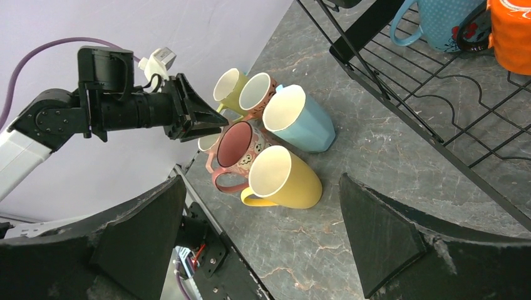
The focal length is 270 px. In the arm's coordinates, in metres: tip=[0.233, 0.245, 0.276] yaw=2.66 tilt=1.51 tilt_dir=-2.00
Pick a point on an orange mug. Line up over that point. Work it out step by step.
Orange mug: pixel (510, 37)
Going straight down, the gripper lands at: (412, 262)
Gap right in the picture ≈ 0.170 m
Gap up in the picture ≈ 0.172 m
Picture right, in the arm's axes = (cos(yaw), sin(yaw)) = (cos(2.66), sin(2.66)) = (-0.886, 0.463)
Picture up, in the arm's axes = (-sin(yaw), cos(yaw)) = (-0.463, -0.886)
Move = gap right * picture right + gap up * picture up = 0.170 * (-0.886, 0.463) + 0.172 * (-0.463, -0.886) = (-0.230, -0.074) m
Target = tip + move = (0.233, 0.245) + (-0.230, -0.074) = (0.003, 0.171) m
Length of the move = sqrt((-0.230)^2 + (-0.074)^2) = 0.242 m
Lined up to begin with (within 0.02 m)? 0.242 >= 0.02, so no
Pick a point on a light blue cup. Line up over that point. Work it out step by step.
Light blue cup: pixel (295, 119)
Going straight down, the gripper lands at: (412, 262)
Gap right in the picture ≈ -0.069 m
Gap up in the picture ≈ 0.186 m
Picture right, in the arm's axes = (cos(yaw), sin(yaw)) = (cos(2.66), sin(2.66)) = (-0.886, 0.463)
Picture up, in the arm's axes = (-sin(yaw), cos(yaw)) = (-0.463, -0.886)
Move = gap right * picture right + gap up * picture up = -0.069 * (-0.886, 0.463) + 0.186 * (-0.463, -0.886) = (-0.025, -0.197) m
Target = tip + move = (0.233, 0.245) + (-0.025, -0.197) = (0.208, 0.048) m
Length of the move = sqrt((-0.025)^2 + (-0.197)^2) = 0.199 m
Lined up to begin with (within 0.02 m)? 0.199 >= 0.02, so no
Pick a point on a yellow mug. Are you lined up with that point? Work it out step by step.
Yellow mug: pixel (277, 165)
Going straight down, the gripper lands at: (412, 262)
Gap right in the picture ≈ -0.126 m
Gap up in the picture ≈ 0.144 m
Picture right, in the arm's axes = (cos(yaw), sin(yaw)) = (cos(2.66), sin(2.66)) = (-0.886, 0.463)
Picture up, in the arm's axes = (-sin(yaw), cos(yaw)) = (-0.463, -0.886)
Move = gap right * picture right + gap up * picture up = -0.126 * (-0.886, 0.463) + 0.144 * (-0.463, -0.886) = (0.045, -0.186) m
Target = tip + move = (0.233, 0.245) + (0.045, -0.186) = (0.278, 0.059) m
Length of the move = sqrt(0.045^2 + (-0.186)^2) = 0.191 m
Lined up (within 0.02 m)? 0.191 >= 0.02, so no
